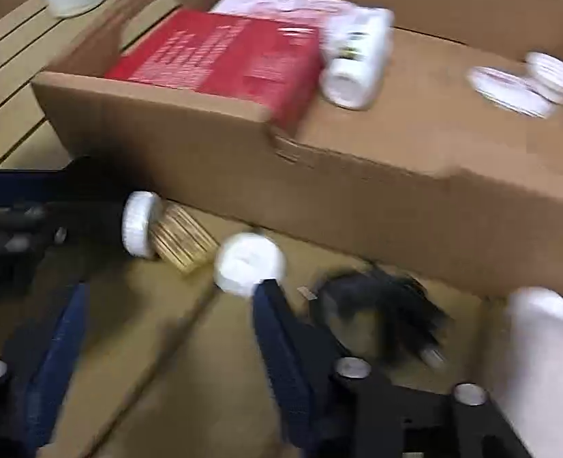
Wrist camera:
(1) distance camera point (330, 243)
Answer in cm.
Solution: Roughly 18.5 cm.
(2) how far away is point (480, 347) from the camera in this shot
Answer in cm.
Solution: Roughly 16.3 cm.
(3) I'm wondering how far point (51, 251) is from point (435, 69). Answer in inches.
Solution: Roughly 10.5 in.
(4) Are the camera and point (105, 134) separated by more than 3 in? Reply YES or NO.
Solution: YES.
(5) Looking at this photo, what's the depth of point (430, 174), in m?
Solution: Roughly 0.134 m.
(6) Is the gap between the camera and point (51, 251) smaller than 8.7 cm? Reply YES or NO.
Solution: NO.
